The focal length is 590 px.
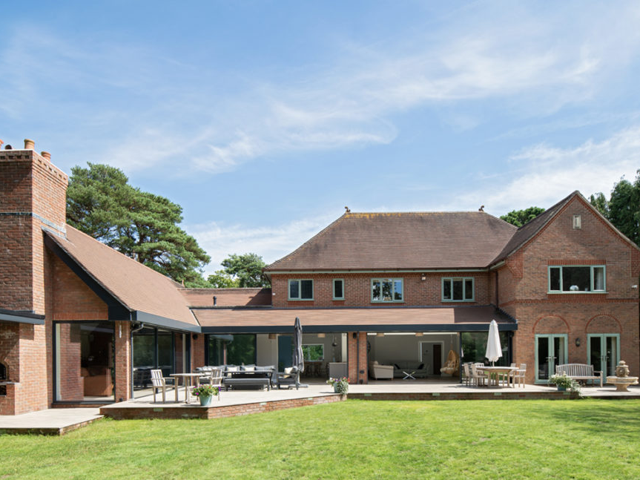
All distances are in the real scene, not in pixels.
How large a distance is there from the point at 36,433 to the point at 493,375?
1433 cm

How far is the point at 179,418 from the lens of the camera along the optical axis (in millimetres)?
13824

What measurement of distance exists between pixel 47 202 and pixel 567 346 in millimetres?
18353

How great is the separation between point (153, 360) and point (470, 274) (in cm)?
1402

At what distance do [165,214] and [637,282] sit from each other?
3461cm

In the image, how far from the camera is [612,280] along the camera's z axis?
873 inches

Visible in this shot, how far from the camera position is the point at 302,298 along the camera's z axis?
25961 millimetres

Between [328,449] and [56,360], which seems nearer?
[328,449]

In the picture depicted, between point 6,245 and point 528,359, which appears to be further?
point 528,359

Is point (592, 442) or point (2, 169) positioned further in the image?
point (2, 169)

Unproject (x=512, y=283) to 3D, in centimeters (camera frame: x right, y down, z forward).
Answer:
(737, 168, 2255)

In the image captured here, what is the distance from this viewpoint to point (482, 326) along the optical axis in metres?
22.0

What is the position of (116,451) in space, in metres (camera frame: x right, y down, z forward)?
(-3.50, 3.64, 10.03)

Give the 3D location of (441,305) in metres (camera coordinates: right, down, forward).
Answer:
(5.29, 2.84, 25.54)

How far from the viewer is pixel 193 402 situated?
14.9 m

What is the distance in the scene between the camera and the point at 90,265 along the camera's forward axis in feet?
51.3

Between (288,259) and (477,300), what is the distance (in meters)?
8.49

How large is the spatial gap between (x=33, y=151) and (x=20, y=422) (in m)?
6.47

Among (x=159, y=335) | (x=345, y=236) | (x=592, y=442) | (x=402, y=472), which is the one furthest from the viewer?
(x=345, y=236)

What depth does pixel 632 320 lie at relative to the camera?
2202cm

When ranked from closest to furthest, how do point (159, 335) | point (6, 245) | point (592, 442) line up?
point (592, 442)
point (6, 245)
point (159, 335)

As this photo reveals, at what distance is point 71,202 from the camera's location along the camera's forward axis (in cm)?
4139

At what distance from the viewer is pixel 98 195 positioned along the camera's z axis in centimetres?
4083
